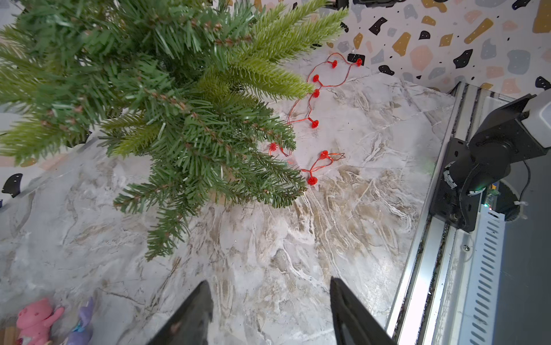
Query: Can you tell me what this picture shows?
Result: A robot gripper's view of a pale, veined tabletop with a green artificial fir tree, a string of red beads, small pink and purple toys at the lower left, and some mechanical equipment on the right.
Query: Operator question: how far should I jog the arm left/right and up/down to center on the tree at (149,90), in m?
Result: 0.086 meters to the left, then 0.079 meters up
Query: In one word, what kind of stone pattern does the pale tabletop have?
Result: Marble
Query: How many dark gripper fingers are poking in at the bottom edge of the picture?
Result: two fingers
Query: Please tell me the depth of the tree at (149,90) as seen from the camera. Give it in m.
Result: approximately 0.136 meters
